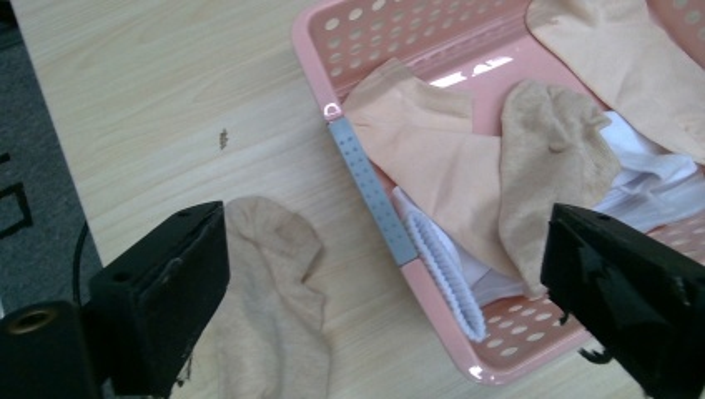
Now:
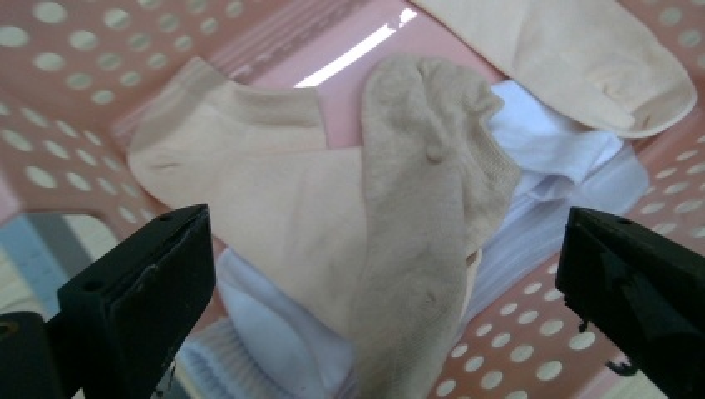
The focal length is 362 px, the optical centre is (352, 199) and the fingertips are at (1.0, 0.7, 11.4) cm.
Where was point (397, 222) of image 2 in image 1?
[524, 189]
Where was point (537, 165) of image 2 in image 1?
[633, 165]
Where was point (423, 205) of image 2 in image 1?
[544, 179]
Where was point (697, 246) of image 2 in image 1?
out of view
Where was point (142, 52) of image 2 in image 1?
[372, 47]
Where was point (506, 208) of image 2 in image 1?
[606, 189]
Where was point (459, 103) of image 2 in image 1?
[578, 117]
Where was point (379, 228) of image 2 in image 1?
[510, 191]
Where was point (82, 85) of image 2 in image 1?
[334, 61]
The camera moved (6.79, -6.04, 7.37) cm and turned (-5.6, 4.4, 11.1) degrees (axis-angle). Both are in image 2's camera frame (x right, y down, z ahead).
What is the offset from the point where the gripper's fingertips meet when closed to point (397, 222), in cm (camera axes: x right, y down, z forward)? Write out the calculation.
Match in image 1: (524, 189)
Lens distortion: small
Without the rotation = (524, 189) rotated by (5.6, -4.4, -11.1) degrees = (485, 125)
Shift in y = 125 − 222 = -97 px
Pixels from centre = 125 − 199 = -74 px
Depth = (focal length × move down − pixels from centre × move ahead) / shift = (362 × (-6.04) − (-74) × 7.37) / (-97) = (-2186.48 − (-545.38)) / (-97) = -1641.1 / (-97) = 16.9 cm
Right of the camera = (x − centre x) × depth / focal length = (397 − 352) × 16.9 / 362 = 2.1 cm
Down from the camera = (y − centre y) × depth / focal length = (222 − 199) × 16.9 / 362 = 1.1 cm
From the fingertips = (right, down, depth) − fingertips = (2.1, 1.1, 16.9) − (1.0, 0.7, 11.4) = (1.1, 0.4, 5.5) cm
Between the fingers? no
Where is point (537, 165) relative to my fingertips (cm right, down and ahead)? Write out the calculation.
Match in image 1: (633, 165)
Lens distortion: small
Without the rotation = (633, 165) rotated by (5.6, -4.4, -11.1) degrees = (582, 82)
Shift in y = 82 − 165 = -83 px
Pixels from centre = 82 − 199 = -117 px
Depth = (focal length × move down − pixels from centre × move ahead) / shift = (362 × (-6.04) − (-117) × 7.37) / (-83) = (-2186.48 − (-862.29)) / (-83) = -1324.19 / (-83) = 16.0 cm
Right of the camera = (x − centre x) × depth / focal length = (537 − 352) × 16.0 / 362 = 8.2 cm
Down from the camera = (y − centre y) × depth / focal length = (165 − 199) × 16.0 / 362 = -1.5 cm
From the fingertips = (right, down, depth) − fingertips = (8.2, -1.5, 16.0) − (1.0, 0.7, 11.4) = (7.2, -2.2, 4.6) cm
Between the fingers? no
